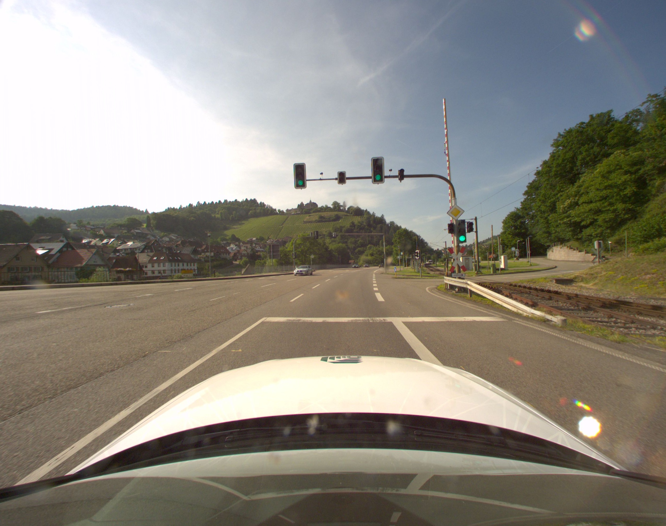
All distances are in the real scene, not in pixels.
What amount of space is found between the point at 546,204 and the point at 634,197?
22.5 m

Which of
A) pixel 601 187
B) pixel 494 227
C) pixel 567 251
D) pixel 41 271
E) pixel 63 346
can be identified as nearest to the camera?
pixel 63 346

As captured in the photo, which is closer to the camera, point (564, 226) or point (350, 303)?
point (350, 303)

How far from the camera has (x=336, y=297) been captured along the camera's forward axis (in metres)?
11.6

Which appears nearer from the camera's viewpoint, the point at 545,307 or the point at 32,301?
the point at 545,307

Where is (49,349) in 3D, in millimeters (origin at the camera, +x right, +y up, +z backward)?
(-5126, -1543, -4430)

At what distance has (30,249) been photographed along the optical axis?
60.3m

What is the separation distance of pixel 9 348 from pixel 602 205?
205ft

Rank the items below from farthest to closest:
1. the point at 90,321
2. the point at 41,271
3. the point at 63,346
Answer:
the point at 41,271, the point at 90,321, the point at 63,346

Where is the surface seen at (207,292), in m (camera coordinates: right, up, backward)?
(-6.81, -1.61, -13.07)

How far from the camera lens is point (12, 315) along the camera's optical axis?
7.40m

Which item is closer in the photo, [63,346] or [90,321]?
[63,346]

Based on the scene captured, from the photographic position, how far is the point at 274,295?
11972 mm

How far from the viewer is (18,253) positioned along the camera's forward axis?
5763cm

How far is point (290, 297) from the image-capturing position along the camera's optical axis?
11.4 metres

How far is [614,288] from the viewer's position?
1432 cm

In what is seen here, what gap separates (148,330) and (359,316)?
204 inches

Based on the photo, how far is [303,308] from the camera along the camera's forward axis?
28.3 ft

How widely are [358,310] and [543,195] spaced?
74136mm

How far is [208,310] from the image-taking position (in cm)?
814

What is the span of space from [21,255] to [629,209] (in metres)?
124

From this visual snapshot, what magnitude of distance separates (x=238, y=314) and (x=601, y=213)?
60.4 metres

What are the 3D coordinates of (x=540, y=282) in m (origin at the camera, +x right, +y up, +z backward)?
(15.31, -1.55, -18.80)
